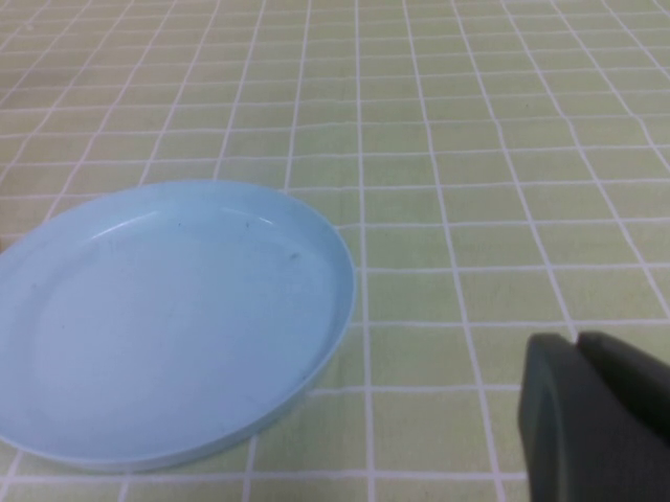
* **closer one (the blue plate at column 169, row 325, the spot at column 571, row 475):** The spot at column 571, row 475.
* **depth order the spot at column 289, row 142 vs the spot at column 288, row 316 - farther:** The spot at column 289, row 142.
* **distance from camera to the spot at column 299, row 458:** 27 cm.
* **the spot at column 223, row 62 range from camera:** 63 cm.
